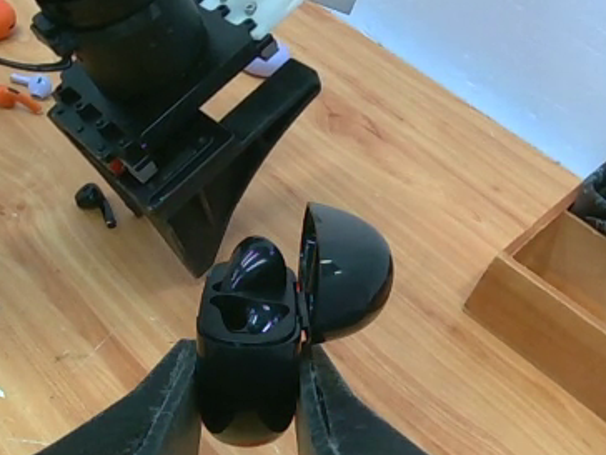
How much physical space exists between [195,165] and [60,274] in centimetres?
11.2

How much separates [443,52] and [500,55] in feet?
0.203

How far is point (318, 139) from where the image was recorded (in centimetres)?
51.0

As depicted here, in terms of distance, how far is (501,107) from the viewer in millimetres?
646

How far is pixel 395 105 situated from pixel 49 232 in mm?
338

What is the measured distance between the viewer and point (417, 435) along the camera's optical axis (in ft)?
1.058

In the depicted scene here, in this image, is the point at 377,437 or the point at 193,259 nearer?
the point at 377,437

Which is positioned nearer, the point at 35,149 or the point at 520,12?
the point at 35,149

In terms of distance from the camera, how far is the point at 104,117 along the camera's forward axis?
28.6cm

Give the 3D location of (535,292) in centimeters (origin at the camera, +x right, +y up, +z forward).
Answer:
(13.0, -3.7, 36.7)

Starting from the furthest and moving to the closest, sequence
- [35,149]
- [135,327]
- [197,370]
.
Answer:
[35,149]
[135,327]
[197,370]

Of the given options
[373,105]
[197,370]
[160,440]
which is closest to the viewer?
[160,440]

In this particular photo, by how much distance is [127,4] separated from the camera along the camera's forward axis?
248 mm

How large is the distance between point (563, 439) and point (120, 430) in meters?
0.319

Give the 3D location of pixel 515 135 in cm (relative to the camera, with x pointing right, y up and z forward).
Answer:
(19.4, 8.3, 60.7)

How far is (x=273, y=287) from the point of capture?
0.140 meters

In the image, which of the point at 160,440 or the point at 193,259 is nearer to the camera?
the point at 160,440

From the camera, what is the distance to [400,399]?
338 mm

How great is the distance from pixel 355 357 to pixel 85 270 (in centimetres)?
15.4

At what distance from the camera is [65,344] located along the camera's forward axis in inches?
12.06

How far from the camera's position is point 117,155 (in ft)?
0.927

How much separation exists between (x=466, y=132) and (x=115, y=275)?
1.183ft

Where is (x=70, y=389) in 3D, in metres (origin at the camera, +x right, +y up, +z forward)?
(-0.107, -0.074, 0.289)
